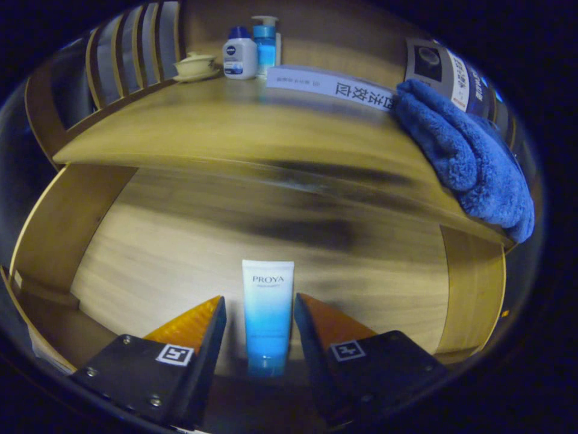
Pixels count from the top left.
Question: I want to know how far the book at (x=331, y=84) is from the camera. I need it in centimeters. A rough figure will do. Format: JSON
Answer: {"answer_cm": 18}

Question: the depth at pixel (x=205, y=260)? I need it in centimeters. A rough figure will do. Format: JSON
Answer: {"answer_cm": 18}

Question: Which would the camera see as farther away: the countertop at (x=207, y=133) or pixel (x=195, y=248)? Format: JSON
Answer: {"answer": "pixel (x=195, y=248)"}

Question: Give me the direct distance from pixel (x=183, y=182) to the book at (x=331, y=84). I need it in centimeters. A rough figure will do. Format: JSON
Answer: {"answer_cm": 24}

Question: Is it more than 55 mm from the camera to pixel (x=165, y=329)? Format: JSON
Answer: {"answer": true}

